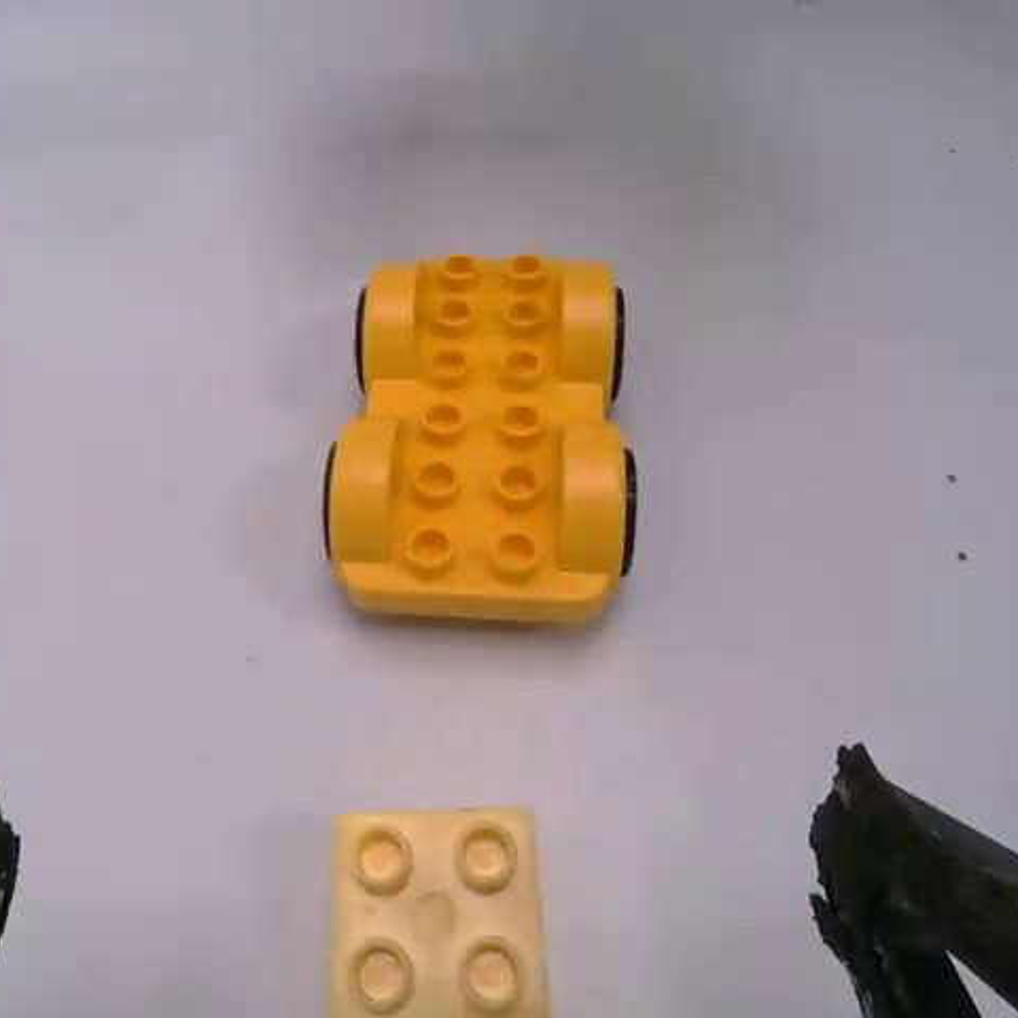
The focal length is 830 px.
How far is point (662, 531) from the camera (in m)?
0.18
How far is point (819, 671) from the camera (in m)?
0.16
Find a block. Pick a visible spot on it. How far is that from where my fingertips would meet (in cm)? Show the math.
Where the fingertips would meet: at (404, 817), depth ≈ 9.5 cm
Block: at (437, 919), depth ≈ 12.1 cm
Ahead = object depth - fingertip depth = 12.1 - 9.5 = 2.6 cm
Right of the fingertips ≈ 0.5 cm
Down from the fingertips ≈ 2.5 cm
Total distance = √(ahead² + right² + down²) = √(2.6² + 0.5² + 2.5²) = 3.6 cm
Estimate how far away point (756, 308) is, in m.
0.22
